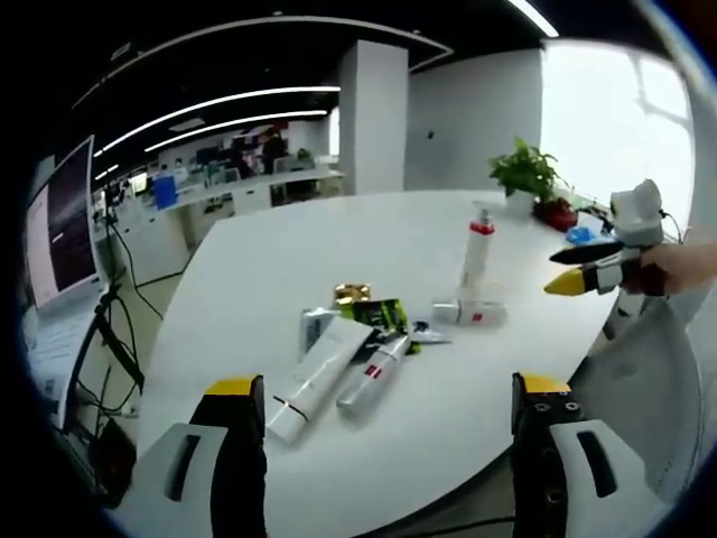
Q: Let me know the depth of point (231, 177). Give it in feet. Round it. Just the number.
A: 10
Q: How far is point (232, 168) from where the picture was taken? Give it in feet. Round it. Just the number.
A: 10
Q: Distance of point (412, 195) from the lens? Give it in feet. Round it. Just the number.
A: 4
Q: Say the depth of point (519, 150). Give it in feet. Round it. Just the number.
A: 3
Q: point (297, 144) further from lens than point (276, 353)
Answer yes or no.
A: yes
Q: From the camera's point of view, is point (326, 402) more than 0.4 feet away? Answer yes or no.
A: yes
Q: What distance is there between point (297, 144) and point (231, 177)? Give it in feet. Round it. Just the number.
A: 8
